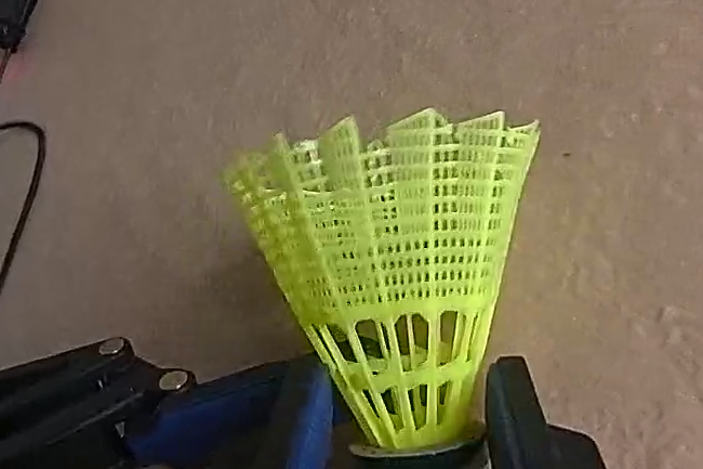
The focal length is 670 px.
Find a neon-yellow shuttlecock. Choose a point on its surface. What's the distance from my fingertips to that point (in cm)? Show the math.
Where the fingertips would meet: at (409, 388), depth ≈ 12.9 cm
Neon-yellow shuttlecock: at (387, 242), depth ≈ 11.5 cm
Ahead = object depth − fingertip depth = 11.5 − 12.9 = -1.4 cm
Right of the fingertips ≈ -0.4 cm
Down from the fingertips ≈ -3.0 cm
Straight-line distance = √(ahead² + right² + down²) = √((-1.4)² + (-0.4)² + (-3.0)²) = 3.3 cm
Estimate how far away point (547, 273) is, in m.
0.14
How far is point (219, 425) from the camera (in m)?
0.13
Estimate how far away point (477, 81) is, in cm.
16.0
